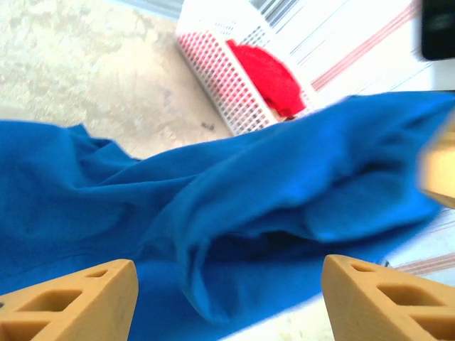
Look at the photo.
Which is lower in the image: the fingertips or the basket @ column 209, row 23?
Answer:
the fingertips
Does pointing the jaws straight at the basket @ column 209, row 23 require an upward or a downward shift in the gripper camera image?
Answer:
up
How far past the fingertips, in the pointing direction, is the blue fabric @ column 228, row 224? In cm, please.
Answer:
3.0 centimetres
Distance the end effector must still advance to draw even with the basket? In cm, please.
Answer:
43.7 centimetres
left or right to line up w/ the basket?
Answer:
left
